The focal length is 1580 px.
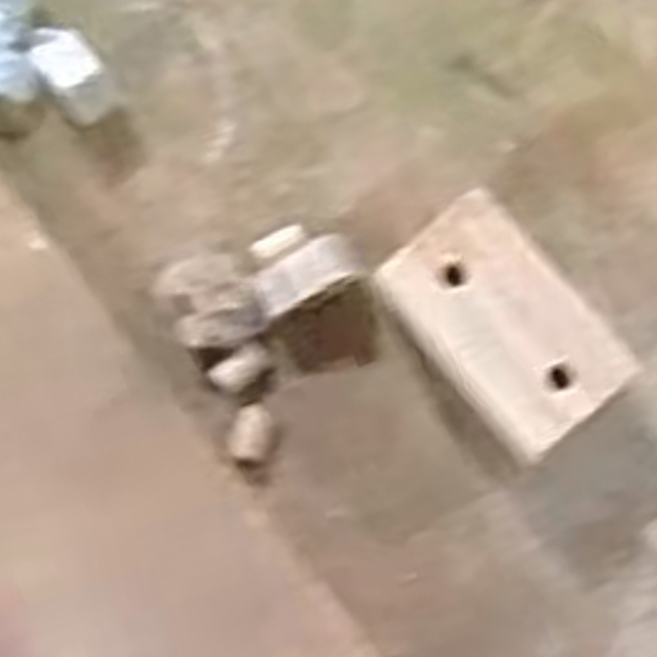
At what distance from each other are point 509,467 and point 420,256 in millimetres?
93

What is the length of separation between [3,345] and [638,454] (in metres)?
0.25

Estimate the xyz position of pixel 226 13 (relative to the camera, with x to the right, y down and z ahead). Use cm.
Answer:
(-4.1, -12.9, 64.7)

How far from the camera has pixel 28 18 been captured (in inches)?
25.46

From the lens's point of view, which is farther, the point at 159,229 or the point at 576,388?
the point at 159,229

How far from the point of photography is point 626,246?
0.62 metres

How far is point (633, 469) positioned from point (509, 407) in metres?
0.07

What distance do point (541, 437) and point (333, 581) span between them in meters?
0.10

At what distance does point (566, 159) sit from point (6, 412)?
9.47 inches

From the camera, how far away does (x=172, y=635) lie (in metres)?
0.59

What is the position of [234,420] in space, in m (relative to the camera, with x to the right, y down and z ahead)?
(-0.036, 0.035, 0.616)

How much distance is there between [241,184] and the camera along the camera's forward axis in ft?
2.07

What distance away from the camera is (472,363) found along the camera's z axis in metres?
0.57

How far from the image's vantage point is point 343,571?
606mm

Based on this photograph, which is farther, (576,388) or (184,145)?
(184,145)

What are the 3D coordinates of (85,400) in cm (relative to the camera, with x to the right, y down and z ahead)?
(-9.1, 2.7, 60.5)

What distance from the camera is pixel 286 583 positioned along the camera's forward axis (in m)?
0.60

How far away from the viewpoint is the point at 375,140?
634 mm

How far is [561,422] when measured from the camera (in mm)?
566

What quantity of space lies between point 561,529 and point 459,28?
206 mm

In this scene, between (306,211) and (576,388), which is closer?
(576,388)
